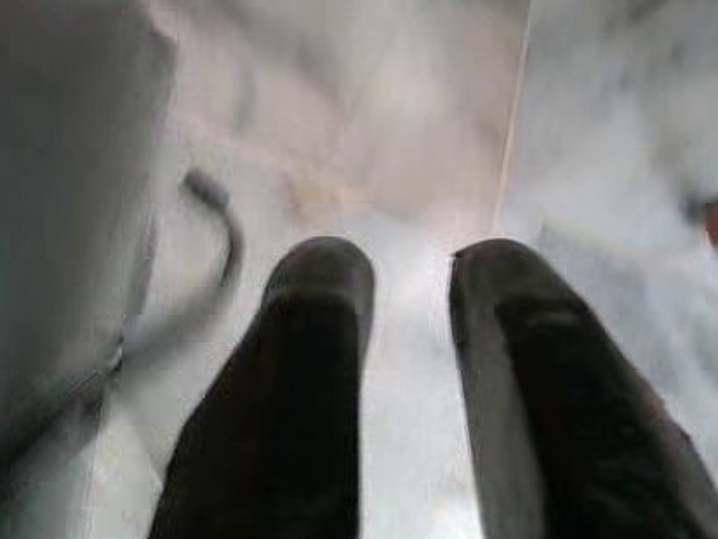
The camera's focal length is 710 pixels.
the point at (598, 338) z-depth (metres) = 0.072
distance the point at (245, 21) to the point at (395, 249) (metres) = 0.217
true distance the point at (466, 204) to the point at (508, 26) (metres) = 0.153
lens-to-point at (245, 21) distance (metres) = 0.534
